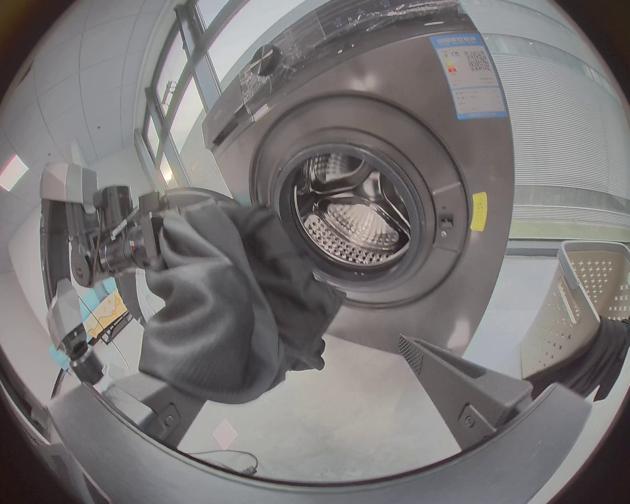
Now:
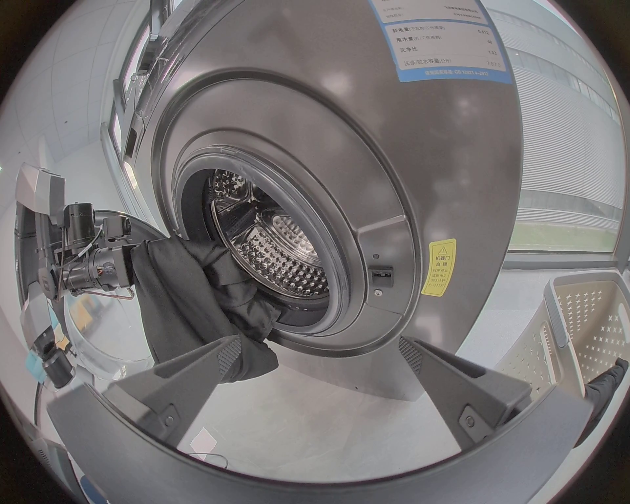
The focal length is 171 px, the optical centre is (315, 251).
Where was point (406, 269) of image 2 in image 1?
[460, 215]
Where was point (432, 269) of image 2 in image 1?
[475, 211]
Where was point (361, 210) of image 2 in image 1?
[436, 179]
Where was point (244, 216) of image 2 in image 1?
[306, 203]
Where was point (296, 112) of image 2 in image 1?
[404, 125]
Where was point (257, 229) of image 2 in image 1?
[313, 217]
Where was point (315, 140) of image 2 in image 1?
[414, 141]
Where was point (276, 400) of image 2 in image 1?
[330, 369]
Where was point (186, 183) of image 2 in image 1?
[296, 164]
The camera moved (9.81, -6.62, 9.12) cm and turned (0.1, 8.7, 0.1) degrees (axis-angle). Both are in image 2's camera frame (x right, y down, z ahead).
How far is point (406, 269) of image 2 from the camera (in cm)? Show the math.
Same point in image 1: (460, 215)
Lens distortion: too large to triangulate
Estimated depth ≈ 12.8 cm
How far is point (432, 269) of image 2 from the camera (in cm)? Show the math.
Same point in image 1: (475, 211)
Lens distortion: too large to triangulate
Estimated depth ≈ 11.4 cm
